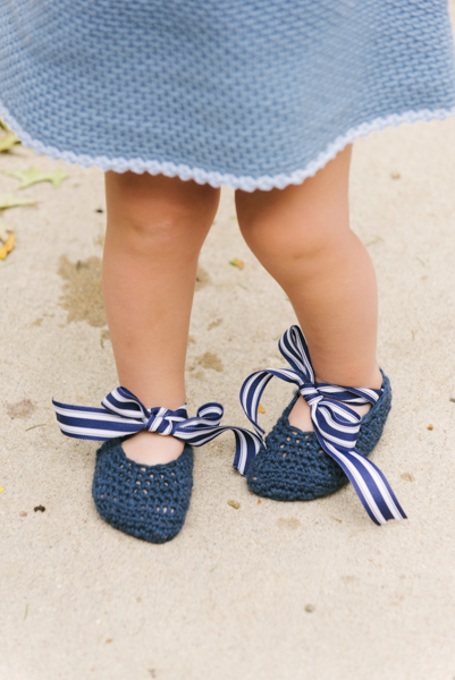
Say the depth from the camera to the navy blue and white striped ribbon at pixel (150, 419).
33.4 in
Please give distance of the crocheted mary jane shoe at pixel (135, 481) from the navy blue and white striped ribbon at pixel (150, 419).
2.1 in
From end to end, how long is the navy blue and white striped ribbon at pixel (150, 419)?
7.0 in
